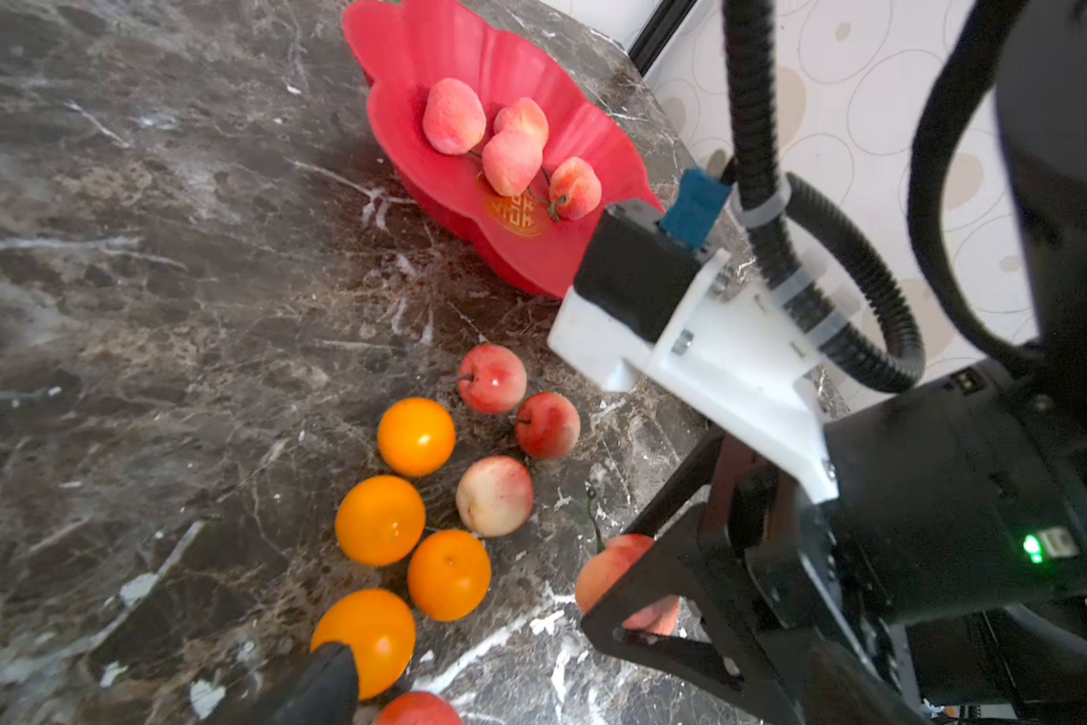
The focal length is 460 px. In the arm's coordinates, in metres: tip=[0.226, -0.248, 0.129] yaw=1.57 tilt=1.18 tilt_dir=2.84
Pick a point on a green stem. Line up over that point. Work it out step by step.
Green stem: pixel (592, 514)
Going straight down, the gripper lands at: (425, 702)
Error right in the picture ≈ 0.093 m
Error up in the picture ≈ 0.094 m
Picture right, in the arm's axes = (cos(yaw), sin(yaw)) = (cos(1.57), sin(1.57)) = (0.001, 1.000)
Picture up, in the arm's axes = (-sin(yaw), cos(yaw)) = (-1.000, 0.001)
Move = error right · picture right + error up · picture up = 0.093 · (0.001, 1.000) + 0.094 · (-1.000, 0.001) = (-0.094, 0.093) m
New position = tip + move = (0.226, -0.248) + (-0.094, 0.093) = (0.132, -0.155) m
Length of the move = √((-0.094)² + 0.093²) = 0.132 m
Lined up before moving (within 0.02 m)? 0.132 ≥ 0.02, so no
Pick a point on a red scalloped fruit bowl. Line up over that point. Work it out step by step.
Red scalloped fruit bowl: pixel (419, 56)
Going straight down, the gripper lands at: (425, 702)
Error right in the picture ≈ -0.076 m
Error up in the picture ≈ 0.351 m
Picture right, in the arm's axes = (cos(yaw), sin(yaw)) = (cos(1.57), sin(1.57)) = (0.001, 1.000)
Picture up, in the arm's axes = (-sin(yaw), cos(yaw)) = (-1.000, 0.001)
Move = error right · picture right + error up · picture up = -0.076 · (0.001, 1.000) + 0.351 · (-1.000, 0.001) = (-0.351, -0.076) m
New position = tip + move = (0.226, -0.248) + (-0.351, -0.076) = (-0.125, -0.324) m
Length of the move = √((-0.351)² + (-0.076)²) = 0.359 m
Lined up before moving (within 0.02 m)? 0.359 ≥ 0.02, so no
